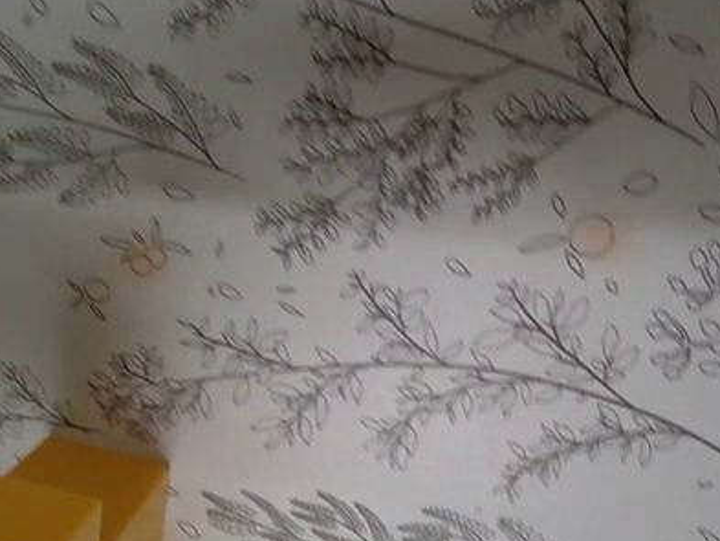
Which is the closer of the two, point [616, 184] or point [87, 448]?

Point [616, 184].

Which is the closer of the two, point [48, 402] or point [272, 127]?

Point [272, 127].

Which is the closer of the two, point [187, 11] or point [416, 492]?

Point [187, 11].

Please give distance of point [416, 492] from point [187, 11].

About 11.5 cm.

camera to point [32, 331] distance pls

About 16.8 cm.

